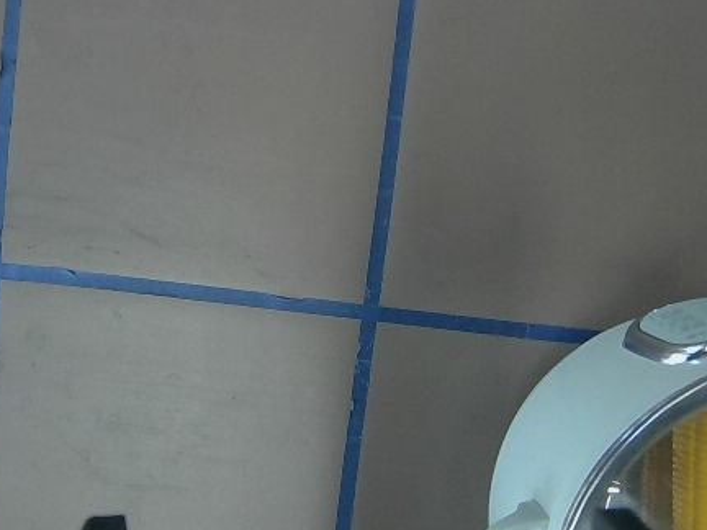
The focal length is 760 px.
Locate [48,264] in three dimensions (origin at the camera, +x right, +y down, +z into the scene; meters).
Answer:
(-0.192, 0.000, 0.465)

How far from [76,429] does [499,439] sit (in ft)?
0.885

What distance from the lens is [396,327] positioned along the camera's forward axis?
47.8 centimetres

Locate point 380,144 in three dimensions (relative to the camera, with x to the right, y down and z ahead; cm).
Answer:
(1.6, -7.4, 46.7)

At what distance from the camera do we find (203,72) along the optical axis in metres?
0.458

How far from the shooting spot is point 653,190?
477mm

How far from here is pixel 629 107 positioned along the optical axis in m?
0.471

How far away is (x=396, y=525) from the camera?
48.9cm

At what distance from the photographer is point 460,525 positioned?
0.491 meters

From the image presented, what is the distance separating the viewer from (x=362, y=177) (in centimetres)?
46.8

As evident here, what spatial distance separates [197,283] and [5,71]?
177mm

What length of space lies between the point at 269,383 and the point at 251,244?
89 mm

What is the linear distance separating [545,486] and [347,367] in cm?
14.6

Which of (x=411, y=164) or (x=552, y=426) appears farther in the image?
(x=411, y=164)

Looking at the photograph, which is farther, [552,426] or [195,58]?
[195,58]

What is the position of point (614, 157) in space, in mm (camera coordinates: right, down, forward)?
(159, -66, 474)

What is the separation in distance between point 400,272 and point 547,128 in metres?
0.125

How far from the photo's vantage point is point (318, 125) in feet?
1.524

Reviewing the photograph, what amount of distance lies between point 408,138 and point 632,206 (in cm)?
14.3

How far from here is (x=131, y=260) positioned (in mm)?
467
